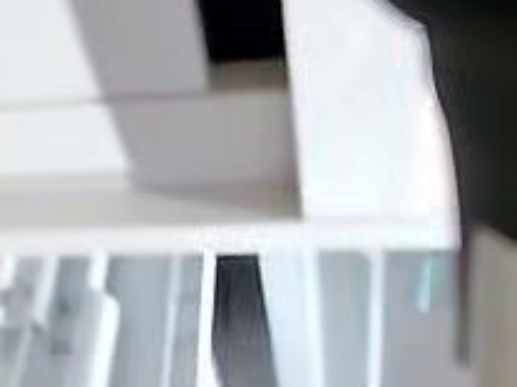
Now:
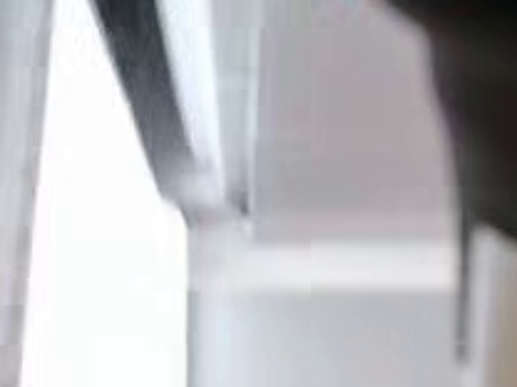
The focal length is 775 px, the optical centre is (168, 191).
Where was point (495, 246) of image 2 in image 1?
on the gripper
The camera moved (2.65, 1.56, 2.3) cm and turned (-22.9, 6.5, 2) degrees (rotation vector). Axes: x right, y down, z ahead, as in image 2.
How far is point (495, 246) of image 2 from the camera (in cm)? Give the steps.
In image 1: it moves with the camera, so can't triangulate
Depth ≈ 8.2 cm
